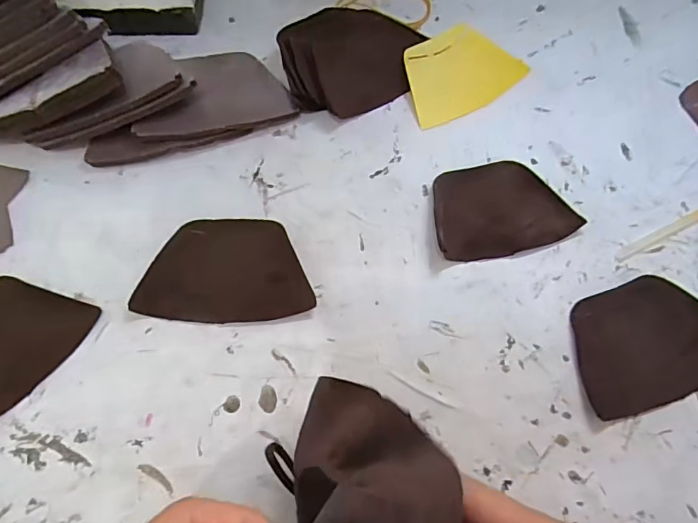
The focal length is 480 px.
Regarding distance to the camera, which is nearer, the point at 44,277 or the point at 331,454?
the point at 331,454

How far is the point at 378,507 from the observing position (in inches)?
6.43

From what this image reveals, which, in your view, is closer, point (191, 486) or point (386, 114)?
point (191, 486)

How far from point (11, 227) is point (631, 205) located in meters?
0.434

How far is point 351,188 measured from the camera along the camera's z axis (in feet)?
1.150

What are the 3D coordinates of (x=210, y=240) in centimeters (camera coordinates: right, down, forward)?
(-9.2, -1.4, 32.1)

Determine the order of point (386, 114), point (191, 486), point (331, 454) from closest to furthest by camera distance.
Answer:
point (331, 454) → point (191, 486) → point (386, 114)

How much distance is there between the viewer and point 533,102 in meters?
0.393

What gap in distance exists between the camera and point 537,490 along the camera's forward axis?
26.2cm

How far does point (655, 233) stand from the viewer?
1.104ft

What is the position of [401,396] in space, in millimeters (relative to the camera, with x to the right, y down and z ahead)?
(31, 79, 284)

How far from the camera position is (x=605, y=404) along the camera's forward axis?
27.8 centimetres

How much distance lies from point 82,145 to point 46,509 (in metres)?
0.241

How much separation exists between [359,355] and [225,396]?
8.2 cm

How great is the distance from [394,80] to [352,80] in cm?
3.5

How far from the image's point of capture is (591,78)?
0.407 m

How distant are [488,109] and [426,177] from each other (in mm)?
89

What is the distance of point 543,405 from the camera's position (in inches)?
11.16

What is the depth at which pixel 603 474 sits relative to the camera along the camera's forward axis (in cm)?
26.7

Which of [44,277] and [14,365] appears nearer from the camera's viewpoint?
[14,365]

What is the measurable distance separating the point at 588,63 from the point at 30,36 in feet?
1.439

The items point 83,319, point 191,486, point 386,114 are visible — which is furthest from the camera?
point 386,114

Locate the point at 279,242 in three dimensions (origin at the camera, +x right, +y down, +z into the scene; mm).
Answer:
(-46, -13, 322)
